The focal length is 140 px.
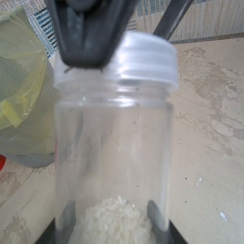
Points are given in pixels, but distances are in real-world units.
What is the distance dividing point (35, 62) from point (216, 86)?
16.03 inches

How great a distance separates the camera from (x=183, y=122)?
322mm

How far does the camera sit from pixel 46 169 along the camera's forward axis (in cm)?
34.4

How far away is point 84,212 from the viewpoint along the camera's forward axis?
0.193ft

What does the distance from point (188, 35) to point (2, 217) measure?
78.6 cm

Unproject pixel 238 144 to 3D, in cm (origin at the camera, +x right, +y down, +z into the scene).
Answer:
(21.3, 3.9, 26.9)

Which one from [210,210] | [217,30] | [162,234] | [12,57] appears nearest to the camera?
[162,234]

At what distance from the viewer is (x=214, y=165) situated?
0.846 feet

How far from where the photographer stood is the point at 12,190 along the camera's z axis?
33.8 centimetres

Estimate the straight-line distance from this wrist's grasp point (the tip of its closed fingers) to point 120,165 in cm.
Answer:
4.8

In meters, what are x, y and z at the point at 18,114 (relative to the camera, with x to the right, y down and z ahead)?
(-0.175, -0.012, 0.217)

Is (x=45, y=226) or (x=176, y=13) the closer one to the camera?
(x=176, y=13)

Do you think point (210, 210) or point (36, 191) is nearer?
point (210, 210)

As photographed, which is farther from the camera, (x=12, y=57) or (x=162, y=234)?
(x=12, y=57)

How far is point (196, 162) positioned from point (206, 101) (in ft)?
0.49

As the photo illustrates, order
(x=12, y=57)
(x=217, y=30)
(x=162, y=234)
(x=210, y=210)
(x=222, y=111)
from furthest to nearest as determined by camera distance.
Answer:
(x=217, y=30), (x=222, y=111), (x=210, y=210), (x=12, y=57), (x=162, y=234)

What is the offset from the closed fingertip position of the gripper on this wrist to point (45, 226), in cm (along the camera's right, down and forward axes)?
(-14.8, 14.9, 17.2)

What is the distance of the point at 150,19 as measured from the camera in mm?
568

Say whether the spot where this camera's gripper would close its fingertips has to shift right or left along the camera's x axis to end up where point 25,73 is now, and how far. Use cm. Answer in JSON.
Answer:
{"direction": "left", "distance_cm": 15.4}

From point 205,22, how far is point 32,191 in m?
0.74

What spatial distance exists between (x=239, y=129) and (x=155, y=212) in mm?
300

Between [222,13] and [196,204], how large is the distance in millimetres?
568

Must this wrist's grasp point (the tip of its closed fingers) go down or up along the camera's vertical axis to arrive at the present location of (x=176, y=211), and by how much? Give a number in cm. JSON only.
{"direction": "down", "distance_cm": 8.8}

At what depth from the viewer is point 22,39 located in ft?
0.67

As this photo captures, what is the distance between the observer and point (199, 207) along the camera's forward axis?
0.23 metres

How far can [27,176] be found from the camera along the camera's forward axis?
34.8 cm

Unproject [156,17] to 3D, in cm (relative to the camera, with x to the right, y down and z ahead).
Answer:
(13.9, -39.9, 55.4)
